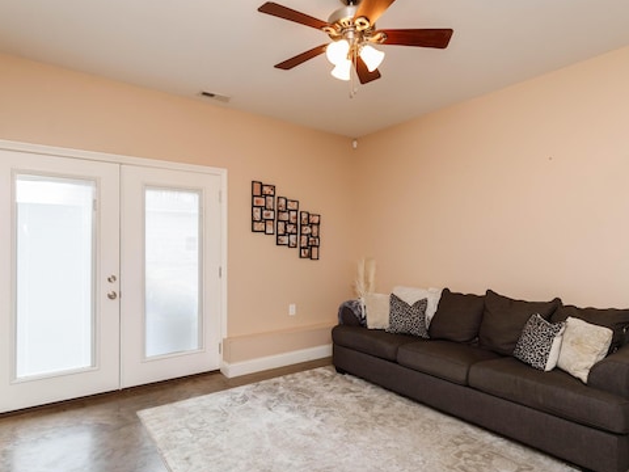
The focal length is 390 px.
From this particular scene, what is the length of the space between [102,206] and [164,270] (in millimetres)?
798

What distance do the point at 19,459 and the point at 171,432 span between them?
88 cm

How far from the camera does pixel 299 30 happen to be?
2.72 m

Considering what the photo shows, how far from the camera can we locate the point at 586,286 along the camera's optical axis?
3040mm

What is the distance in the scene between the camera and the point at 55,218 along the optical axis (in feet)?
10.7

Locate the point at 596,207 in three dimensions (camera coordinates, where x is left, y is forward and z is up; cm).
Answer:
(-217, 300, 21)

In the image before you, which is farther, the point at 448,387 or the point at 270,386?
the point at 270,386

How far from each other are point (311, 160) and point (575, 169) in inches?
110

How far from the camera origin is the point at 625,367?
2191 mm

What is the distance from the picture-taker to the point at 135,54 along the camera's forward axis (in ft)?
10.0

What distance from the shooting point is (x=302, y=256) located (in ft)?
15.6

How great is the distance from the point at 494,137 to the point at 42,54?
3885mm

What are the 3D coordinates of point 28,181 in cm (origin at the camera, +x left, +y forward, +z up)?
(230, 315, 44)

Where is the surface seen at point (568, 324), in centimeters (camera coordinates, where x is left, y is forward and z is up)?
(-173, 265, -61)

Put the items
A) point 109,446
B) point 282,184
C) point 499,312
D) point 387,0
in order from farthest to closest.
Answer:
point 282,184 > point 499,312 > point 109,446 > point 387,0

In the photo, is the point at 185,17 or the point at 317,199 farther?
the point at 317,199

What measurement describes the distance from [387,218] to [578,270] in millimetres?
2138

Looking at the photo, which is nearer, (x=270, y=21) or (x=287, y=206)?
(x=270, y=21)

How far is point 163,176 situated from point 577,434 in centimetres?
378

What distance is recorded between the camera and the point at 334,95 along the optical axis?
379cm

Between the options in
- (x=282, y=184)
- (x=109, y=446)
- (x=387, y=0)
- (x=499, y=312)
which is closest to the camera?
(x=387, y=0)

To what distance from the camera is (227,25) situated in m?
2.66

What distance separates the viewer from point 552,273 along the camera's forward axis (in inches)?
128
